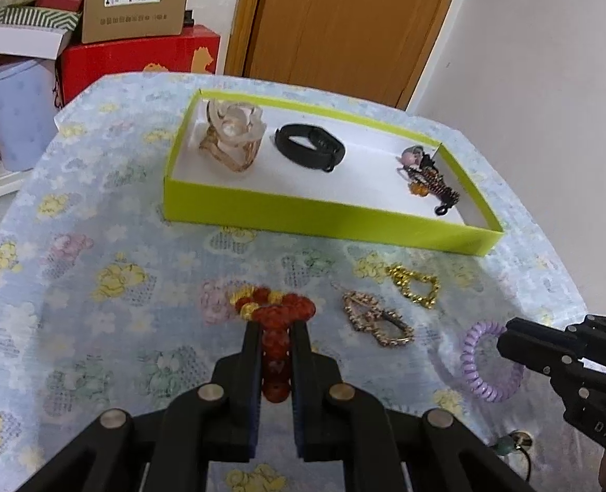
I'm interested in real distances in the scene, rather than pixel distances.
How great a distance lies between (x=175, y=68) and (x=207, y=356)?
2.492 feet

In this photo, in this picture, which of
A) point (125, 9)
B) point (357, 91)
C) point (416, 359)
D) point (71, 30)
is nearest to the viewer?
point (416, 359)

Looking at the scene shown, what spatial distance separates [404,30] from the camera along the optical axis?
103.9cm

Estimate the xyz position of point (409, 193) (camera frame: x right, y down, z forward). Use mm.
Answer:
(104, -51, 297)

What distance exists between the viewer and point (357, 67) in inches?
42.89

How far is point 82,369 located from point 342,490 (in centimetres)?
13.5

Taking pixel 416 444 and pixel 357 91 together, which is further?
pixel 357 91

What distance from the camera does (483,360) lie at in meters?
0.189

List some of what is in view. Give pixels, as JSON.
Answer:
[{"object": "red bead bracelet", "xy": [279, 311]}]

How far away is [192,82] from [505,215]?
1.420ft

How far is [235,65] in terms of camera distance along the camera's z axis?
2.872ft

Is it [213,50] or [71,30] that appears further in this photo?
[213,50]

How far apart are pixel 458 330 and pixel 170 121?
1.014 ft

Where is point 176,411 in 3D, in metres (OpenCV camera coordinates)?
(-0.030, 0.041, 0.067)

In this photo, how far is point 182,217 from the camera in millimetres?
193

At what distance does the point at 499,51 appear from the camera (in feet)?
3.153

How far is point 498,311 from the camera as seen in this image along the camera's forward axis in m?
0.226

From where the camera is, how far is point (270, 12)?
76.3 cm
